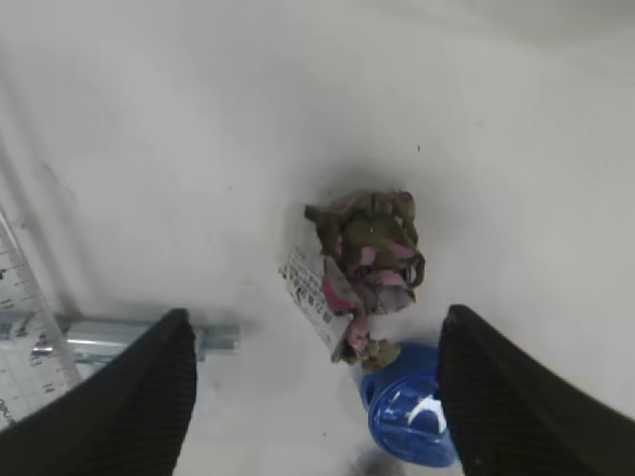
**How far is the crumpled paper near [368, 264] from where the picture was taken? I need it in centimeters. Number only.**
14.2

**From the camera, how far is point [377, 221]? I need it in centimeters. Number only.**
14.7

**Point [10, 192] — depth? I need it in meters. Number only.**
0.146

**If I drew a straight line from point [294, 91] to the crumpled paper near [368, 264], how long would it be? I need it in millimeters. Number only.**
56

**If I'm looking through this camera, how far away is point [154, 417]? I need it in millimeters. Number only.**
92

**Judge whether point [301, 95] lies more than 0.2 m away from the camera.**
Nope

